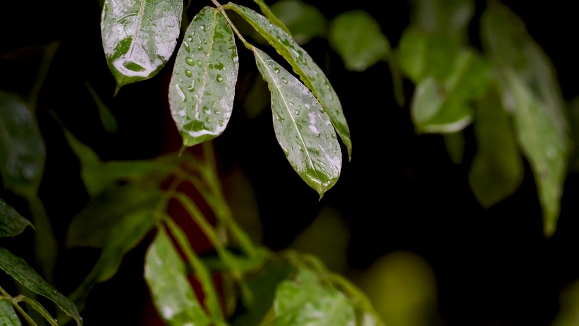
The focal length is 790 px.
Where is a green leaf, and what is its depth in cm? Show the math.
Pixel: (540, 149)
Opposite edges: (514, 72), (554, 231)
Apparent span = sqrt((554 - 514)^2 + (231 - 72)^2) = 164 px
True span: about 9.2 cm
Depth = focal length * true span / apparent span = 790 * 9.2 / 164 = 44.3 cm
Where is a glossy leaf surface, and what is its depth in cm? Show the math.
Pixel: (301, 127)
Opposite edges: (254, 47), (330, 187)
Apparent span = sqrt((330 - 254)^2 + (187 - 47)^2) = 159 px
True span: about 5.6 cm
Depth = focal length * true span / apparent span = 790 * 5.6 / 159 = 27.8 cm
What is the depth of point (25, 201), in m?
0.373
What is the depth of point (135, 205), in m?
0.405
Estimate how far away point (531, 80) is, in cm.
47.7
